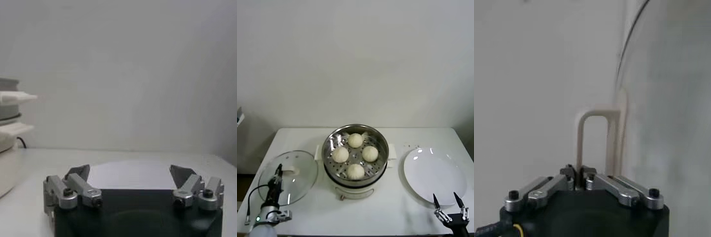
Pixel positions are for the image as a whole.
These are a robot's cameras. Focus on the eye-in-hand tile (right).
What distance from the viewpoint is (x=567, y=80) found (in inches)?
21.66

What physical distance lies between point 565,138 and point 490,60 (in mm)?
286

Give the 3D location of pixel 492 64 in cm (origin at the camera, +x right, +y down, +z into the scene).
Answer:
(-25.6, -14.0, 51.8)

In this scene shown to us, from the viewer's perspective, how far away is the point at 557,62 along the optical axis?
0.538 meters

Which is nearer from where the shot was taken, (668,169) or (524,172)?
(668,169)

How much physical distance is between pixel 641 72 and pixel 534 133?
0.327 meters

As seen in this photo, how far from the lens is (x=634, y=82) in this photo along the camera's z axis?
42.6 centimetres

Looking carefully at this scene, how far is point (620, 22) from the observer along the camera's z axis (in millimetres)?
537

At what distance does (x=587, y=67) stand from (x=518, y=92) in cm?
19.4

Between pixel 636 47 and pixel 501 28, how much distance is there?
0.333 m

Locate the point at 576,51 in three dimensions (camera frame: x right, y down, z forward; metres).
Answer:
(-0.041, -0.169, 0.539)

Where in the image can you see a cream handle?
[593,143]

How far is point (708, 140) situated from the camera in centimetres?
20.6

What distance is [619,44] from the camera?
1.794ft

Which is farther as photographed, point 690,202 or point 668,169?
point 668,169

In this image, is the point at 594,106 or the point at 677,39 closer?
the point at 677,39

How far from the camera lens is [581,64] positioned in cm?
54.6

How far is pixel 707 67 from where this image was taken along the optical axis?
21.2 centimetres
